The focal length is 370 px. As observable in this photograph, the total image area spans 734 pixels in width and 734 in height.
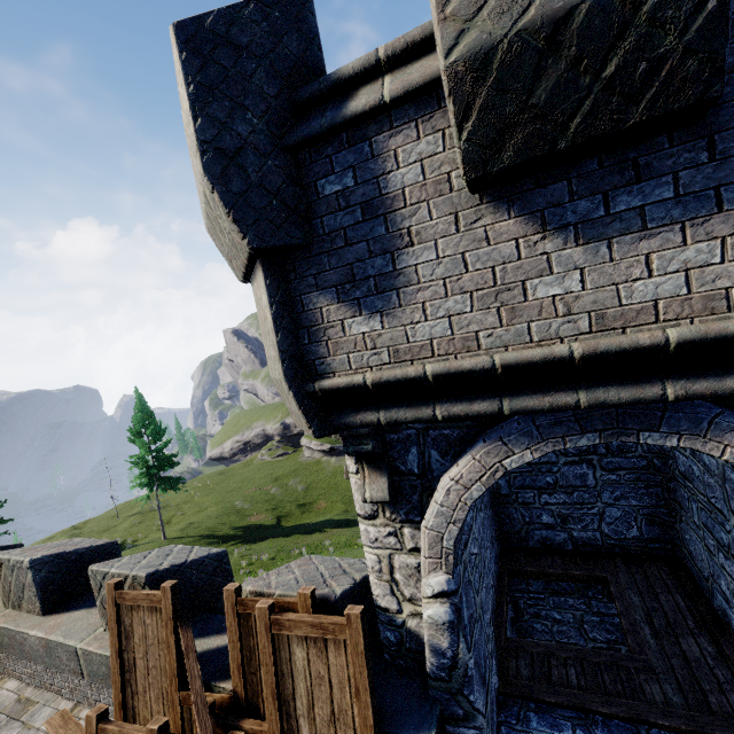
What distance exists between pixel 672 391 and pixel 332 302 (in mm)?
2607

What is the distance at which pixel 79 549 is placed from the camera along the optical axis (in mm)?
6957

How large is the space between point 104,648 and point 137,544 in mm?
40335

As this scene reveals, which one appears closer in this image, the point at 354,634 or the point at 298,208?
the point at 298,208

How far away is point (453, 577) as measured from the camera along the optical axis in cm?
350

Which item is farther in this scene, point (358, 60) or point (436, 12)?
point (358, 60)

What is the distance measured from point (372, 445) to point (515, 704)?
401 cm

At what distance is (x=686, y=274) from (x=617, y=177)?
76cm

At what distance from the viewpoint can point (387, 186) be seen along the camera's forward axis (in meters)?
2.94

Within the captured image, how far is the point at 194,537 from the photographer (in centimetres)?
3678

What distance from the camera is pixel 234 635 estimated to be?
409 centimetres

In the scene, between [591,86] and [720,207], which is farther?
[720,207]

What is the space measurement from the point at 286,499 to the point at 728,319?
158 feet

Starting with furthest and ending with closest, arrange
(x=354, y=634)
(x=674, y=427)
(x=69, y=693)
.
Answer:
(x=69, y=693), (x=354, y=634), (x=674, y=427)

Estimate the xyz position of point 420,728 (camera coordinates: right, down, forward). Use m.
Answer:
(0.50, 3.40, 3.45)

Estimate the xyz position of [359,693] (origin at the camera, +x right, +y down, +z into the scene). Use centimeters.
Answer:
(-7, 304, 341)

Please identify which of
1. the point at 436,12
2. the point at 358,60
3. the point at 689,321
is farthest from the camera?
the point at 358,60

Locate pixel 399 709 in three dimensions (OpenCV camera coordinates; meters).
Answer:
(0.33, 3.41, 3.66)

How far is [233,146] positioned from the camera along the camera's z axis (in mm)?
2994

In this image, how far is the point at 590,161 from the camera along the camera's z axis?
241cm

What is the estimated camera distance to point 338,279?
10.5 ft

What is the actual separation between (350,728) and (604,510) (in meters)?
5.61

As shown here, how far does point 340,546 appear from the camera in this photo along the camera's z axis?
99.6 ft
